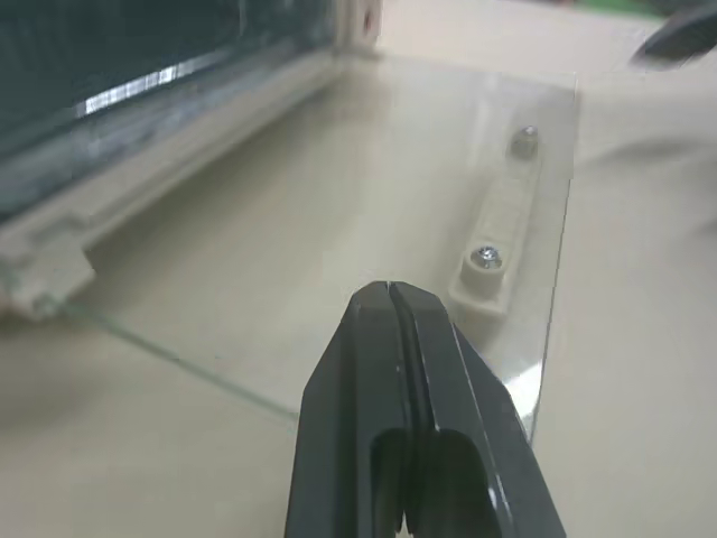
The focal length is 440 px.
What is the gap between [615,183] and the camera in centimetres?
23.4

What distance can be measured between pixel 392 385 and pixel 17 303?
0.122 metres

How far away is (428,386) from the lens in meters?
0.062

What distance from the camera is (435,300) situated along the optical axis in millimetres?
81

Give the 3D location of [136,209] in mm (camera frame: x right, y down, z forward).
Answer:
(-76, -21, 151)

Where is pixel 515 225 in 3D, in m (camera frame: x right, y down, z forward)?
(0.061, -0.017, 0.170)

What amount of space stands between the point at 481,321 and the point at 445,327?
0.079 m

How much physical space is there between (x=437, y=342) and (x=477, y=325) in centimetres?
8.4

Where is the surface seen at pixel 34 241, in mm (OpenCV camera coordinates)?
(-94, -9, 126)

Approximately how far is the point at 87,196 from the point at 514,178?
172 mm

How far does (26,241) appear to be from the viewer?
0.410ft

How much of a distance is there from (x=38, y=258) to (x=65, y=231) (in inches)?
0.43

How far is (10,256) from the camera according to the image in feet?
0.399

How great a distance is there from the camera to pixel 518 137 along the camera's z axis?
25.0 centimetres

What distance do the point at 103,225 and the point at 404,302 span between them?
0.111 m

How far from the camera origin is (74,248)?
0.439 ft

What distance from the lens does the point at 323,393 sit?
0.065 m

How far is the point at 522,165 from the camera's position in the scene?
8.51 inches
